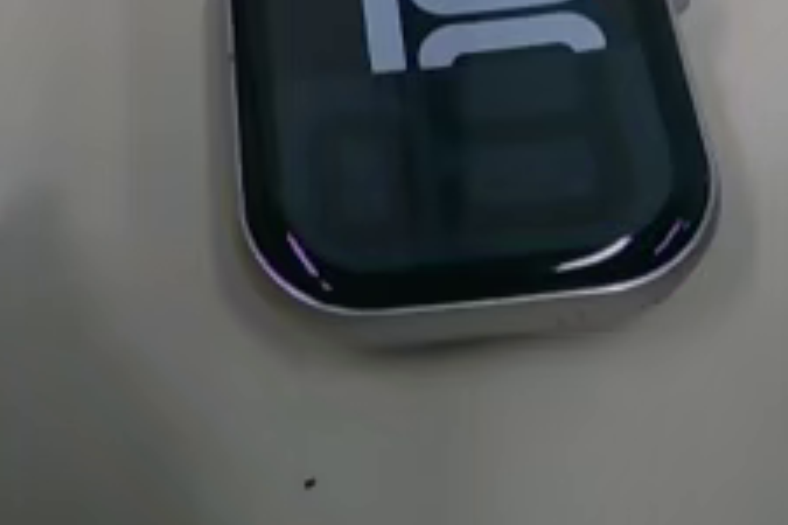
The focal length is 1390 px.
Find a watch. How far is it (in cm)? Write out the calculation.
Pixel: (471, 131)
Endpoints: (234, 118), (687, 75)
Size in pixels = sqrt((687 - 234)**2 + (118 - 75)**2) = 455 px
Physical size ~ 3.5 cm
Distance from the camera = focal length * physical size / size in pixels = 1390 * 3.5 / 455 = 10.7 cm
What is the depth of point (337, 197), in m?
0.103
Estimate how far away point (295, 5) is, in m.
0.112
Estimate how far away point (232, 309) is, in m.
0.108
